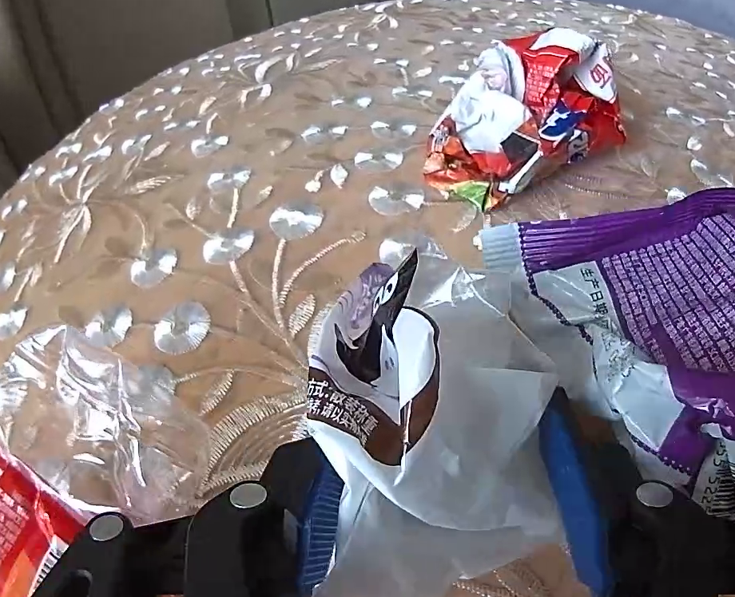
<question>Would the surface at [462, 152] be more than 9 centimetres from the camera in this shot? (Y/N)</question>
<answer>Y</answer>
<question>Along the viewing direction, how far away is the surface at [420, 592], in centimeters? A rough figure will do. Don't use digits.</question>
<answer>ten centimetres</answer>
<question>how about the surface at [97, 542], is it farther than 15 centimetres from the camera
(Y/N)</question>
<answer>N</answer>
